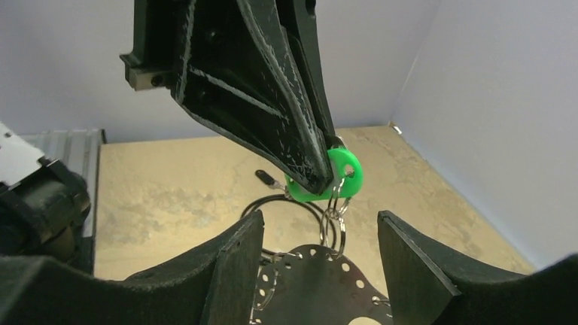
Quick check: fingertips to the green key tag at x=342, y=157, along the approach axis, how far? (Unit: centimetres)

1cm from the fingertips.

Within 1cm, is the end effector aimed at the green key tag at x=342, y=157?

no

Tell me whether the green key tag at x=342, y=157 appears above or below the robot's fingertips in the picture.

In the picture, the green key tag at x=342, y=157 is above the robot's fingertips.

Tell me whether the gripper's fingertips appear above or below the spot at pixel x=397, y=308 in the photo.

The gripper's fingertips appear above the spot at pixel x=397, y=308 in the photo.

